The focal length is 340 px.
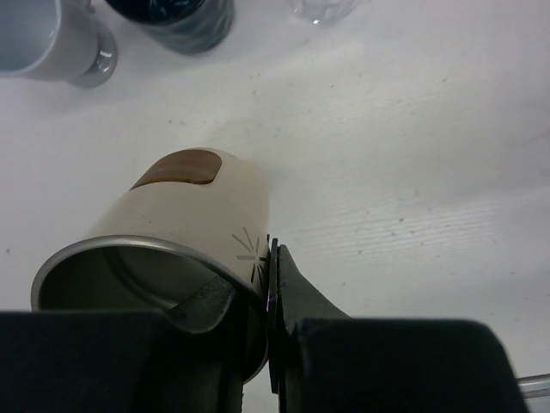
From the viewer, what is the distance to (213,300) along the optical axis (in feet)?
0.28

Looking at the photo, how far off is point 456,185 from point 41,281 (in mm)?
325

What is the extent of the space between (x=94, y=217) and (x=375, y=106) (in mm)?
296

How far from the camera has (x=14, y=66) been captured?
230 mm

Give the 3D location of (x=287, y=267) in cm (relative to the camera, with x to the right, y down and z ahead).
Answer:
(0.2, 1.9, 11.1)

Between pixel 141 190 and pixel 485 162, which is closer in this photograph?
pixel 141 190

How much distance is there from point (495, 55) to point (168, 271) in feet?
1.08

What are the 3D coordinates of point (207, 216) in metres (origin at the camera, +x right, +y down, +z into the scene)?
(-0.024, 0.002, 0.110)

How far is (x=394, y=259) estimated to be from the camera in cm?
33.0

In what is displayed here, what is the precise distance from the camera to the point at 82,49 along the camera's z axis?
25.5 centimetres

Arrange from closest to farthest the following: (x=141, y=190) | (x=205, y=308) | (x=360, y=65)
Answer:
(x=205, y=308) → (x=141, y=190) → (x=360, y=65)

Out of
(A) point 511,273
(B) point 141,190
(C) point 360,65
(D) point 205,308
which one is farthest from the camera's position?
(A) point 511,273

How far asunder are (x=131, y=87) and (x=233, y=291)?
0.951 ft

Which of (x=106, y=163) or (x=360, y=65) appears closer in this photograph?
(x=360, y=65)

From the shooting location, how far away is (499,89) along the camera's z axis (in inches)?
11.84

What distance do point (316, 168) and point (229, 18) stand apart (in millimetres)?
151

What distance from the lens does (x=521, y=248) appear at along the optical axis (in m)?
0.32

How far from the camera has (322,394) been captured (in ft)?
0.10

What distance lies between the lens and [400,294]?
1.100ft

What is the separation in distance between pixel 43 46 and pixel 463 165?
36.1 cm

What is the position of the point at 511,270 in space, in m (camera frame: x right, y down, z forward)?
(0.228, 0.060, 0.326)

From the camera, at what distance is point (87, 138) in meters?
0.33

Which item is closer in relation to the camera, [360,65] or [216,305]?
[216,305]
